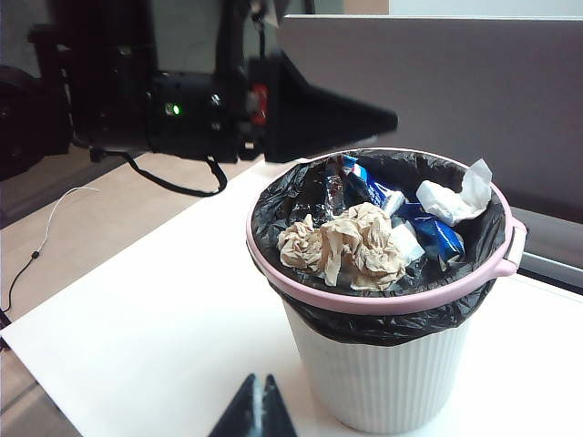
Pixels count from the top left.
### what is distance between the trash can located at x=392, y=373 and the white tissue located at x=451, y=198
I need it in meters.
0.174 meters

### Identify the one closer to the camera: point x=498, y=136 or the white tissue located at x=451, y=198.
The white tissue located at x=451, y=198

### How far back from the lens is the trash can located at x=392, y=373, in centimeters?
38.8 centimeters

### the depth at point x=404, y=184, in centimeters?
47.9 centimeters

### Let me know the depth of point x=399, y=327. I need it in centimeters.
30.8 centimeters

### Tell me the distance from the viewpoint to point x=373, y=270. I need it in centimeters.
33.7 centimeters

